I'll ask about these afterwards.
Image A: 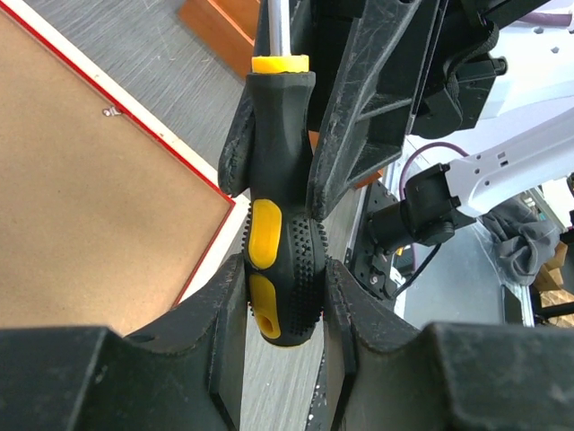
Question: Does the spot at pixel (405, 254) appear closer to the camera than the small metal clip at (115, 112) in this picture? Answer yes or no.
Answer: no

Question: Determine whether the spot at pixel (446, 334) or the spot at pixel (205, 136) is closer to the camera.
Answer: the spot at pixel (446, 334)

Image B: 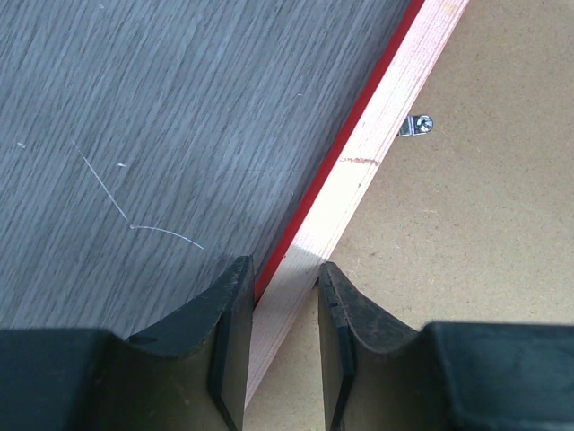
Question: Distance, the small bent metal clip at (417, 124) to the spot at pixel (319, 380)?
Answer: 11.0 centimetres

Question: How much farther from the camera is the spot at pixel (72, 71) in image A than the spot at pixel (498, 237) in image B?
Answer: 18.5 centimetres

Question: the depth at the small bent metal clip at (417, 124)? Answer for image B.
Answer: 15.2 centimetres

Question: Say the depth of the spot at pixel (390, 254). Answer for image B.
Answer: 15.7 centimetres

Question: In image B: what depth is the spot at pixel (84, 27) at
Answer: 13.9 centimetres

